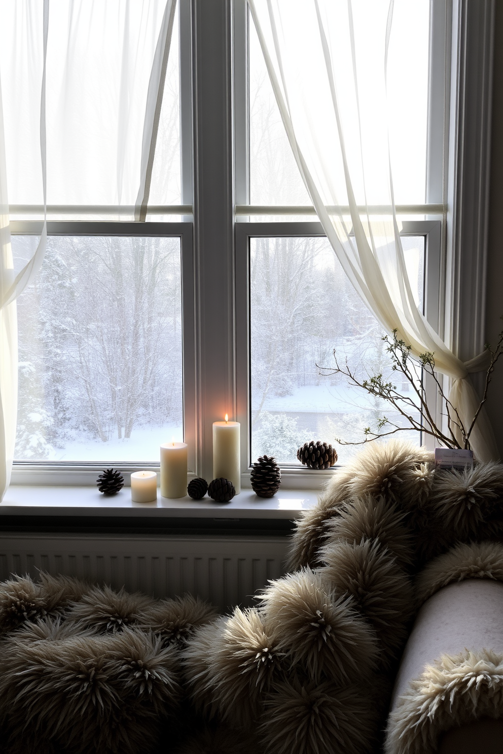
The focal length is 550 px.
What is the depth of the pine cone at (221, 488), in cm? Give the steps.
Edge pixels: (207, 490), (235, 490)
Physical size ≈ 8.3 cm
Apparent size = 235 - 207 = 28 px
Depth = focal length × physical size / apparent size = 550 × 8.3 / 28 = 163.0 cm
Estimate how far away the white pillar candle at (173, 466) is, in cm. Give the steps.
Edge pixels: (173, 442), (173, 498)
Physical size ≈ 16.9 cm
Apparent size = 498 - 442 = 56 px
Depth = focal length × physical size / apparent size = 550 × 16.9 / 56 = 166.0 cm
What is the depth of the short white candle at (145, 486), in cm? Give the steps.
Edge pixels: (143, 471), (143, 502)
Physical size ≈ 9.3 cm
Apparent size = 502 - 471 = 31 px
Depth = focal length × physical size / apparent size = 550 × 9.3 / 31 = 165.0 cm
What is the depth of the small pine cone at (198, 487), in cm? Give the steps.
Edge pixels: (197, 477), (197, 500)
Physical size ≈ 7.0 cm
Apparent size = 500 - 477 = 23 px
Depth = focal length × physical size / apparent size = 550 × 7.0 / 23 = 167.4 cm
